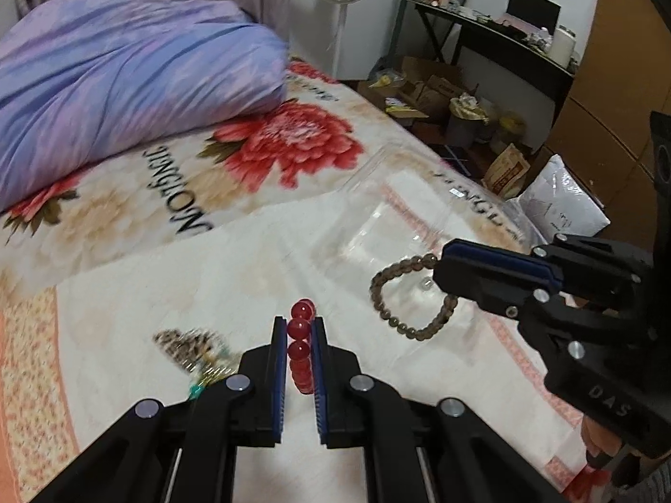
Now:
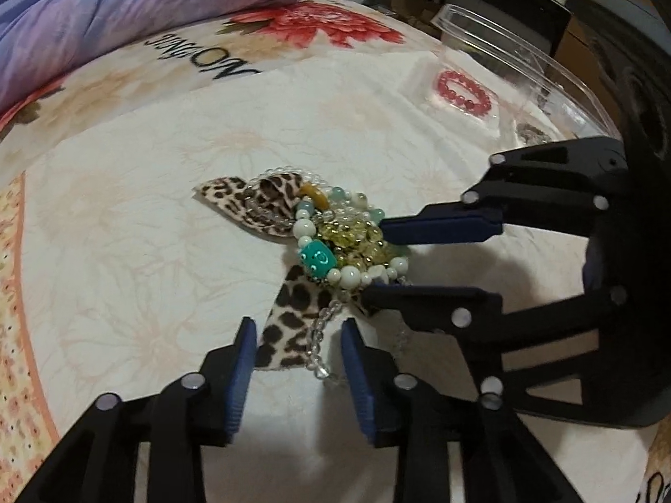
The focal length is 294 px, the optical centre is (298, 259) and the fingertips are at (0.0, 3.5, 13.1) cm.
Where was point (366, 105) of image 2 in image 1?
[273, 271]
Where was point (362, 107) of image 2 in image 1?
[269, 273]
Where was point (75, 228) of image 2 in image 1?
[89, 343]
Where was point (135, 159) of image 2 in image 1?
[122, 303]
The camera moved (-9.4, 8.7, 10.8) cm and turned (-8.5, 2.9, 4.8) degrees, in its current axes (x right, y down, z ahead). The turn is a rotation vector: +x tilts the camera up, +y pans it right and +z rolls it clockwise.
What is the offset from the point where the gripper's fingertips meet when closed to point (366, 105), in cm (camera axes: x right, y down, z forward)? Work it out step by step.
In image 1: (273, 271)
Lens distortion: too large to triangulate
Depth by eye ≈ 19.7 cm
Right of the camera ≈ 5.2 cm
Down from the camera ≈ -11.7 cm
Offset = (right, down, depth) - fingertips = (5.2, -11.7, 19.7) - (0.0, 3.5, 13.1) = (5.2, -15.2, 6.6) cm
Between the fingers? no
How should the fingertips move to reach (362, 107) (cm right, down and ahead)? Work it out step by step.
In image 1: (269, 273)
Lens distortion: too large to triangulate
Depth by eye ≈ 19.6 cm
Right of the camera ≈ 4.9 cm
Down from the camera ≈ -11.4 cm
Offset = (right, down, depth) - fingertips = (4.9, -11.4, 19.6) - (0.0, 3.5, 13.1) = (4.9, -14.9, 6.5) cm
Between the fingers? no
